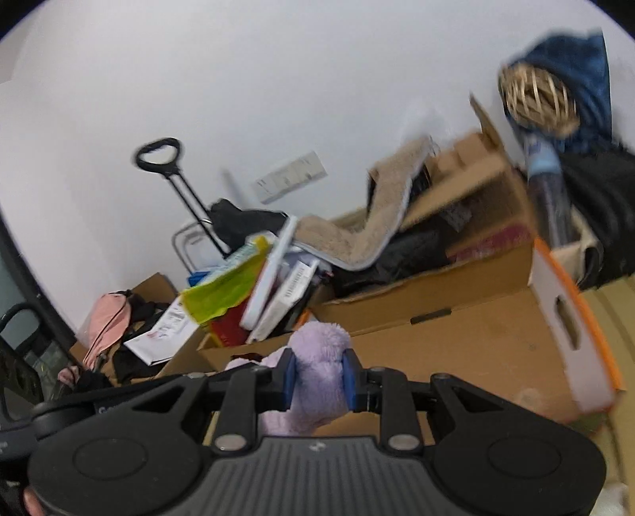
> Depth of pixel (339, 393) from the viewer?
a. 88 millimeters b. 174 millimeters c. 62 millimeters d. 123 millimeters
d
> Pixel (253, 111) is how far from the camera?
a. 176 millimeters b. 375 millimeters c. 798 millimeters d. 1700 millimeters
c
> What's the distance from my viewpoint to pixel (463, 66)?
a. 349 millimeters b. 556 millimeters
b
> depth of pixel (387, 300)
a. 151 millimeters b. 94 millimeters c. 240 millimeters d. 383 millimeters
d
> Could you estimate how far pixel (76, 245) is from the camera?
a. 1416 millimeters b. 2126 millimeters
a
